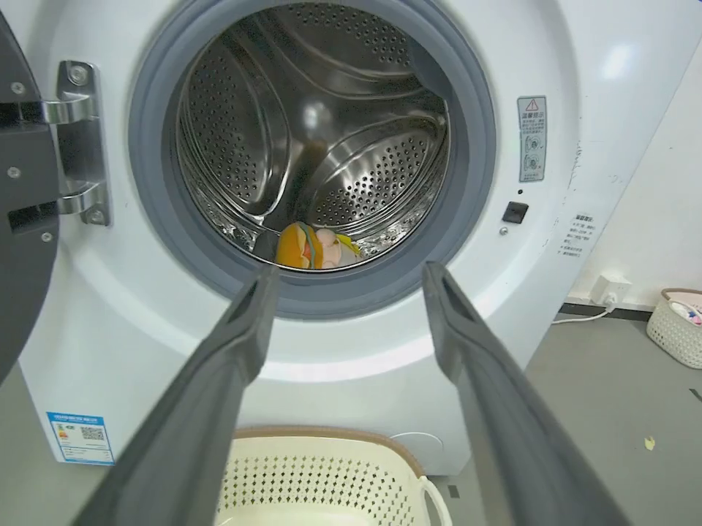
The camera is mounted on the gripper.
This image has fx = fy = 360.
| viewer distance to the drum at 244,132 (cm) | 67.5 |
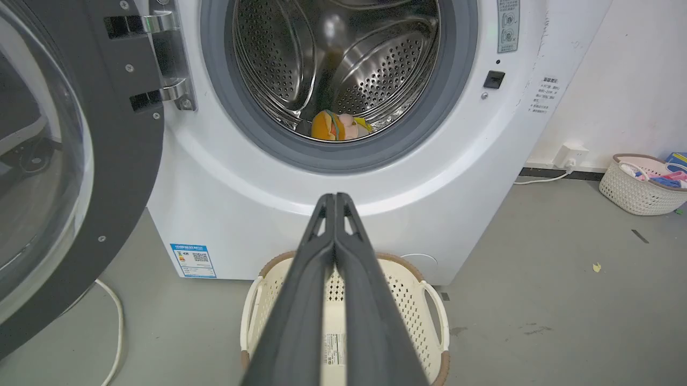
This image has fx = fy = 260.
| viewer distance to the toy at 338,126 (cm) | 58.6 |
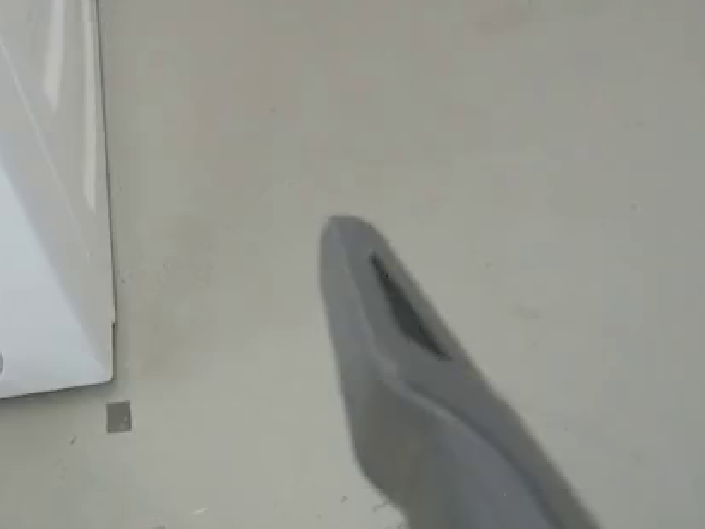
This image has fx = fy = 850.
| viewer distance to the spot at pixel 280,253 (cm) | 61.0 |
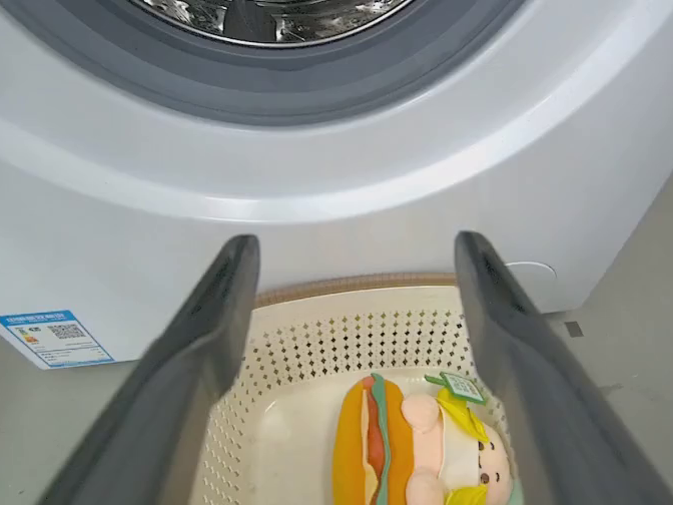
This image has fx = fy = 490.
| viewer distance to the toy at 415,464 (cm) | 42.6 |
